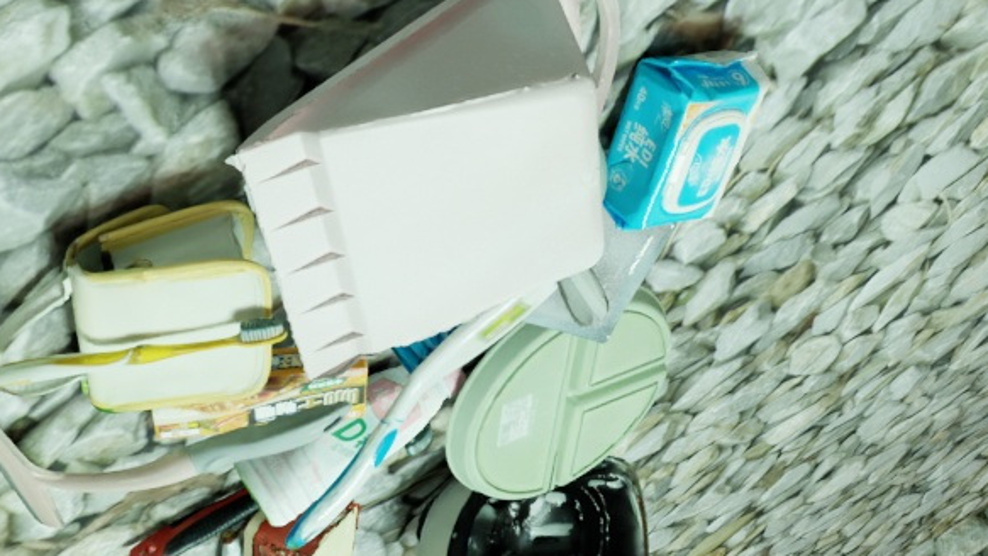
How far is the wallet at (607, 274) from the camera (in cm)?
119.5
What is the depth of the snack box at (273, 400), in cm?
111.1
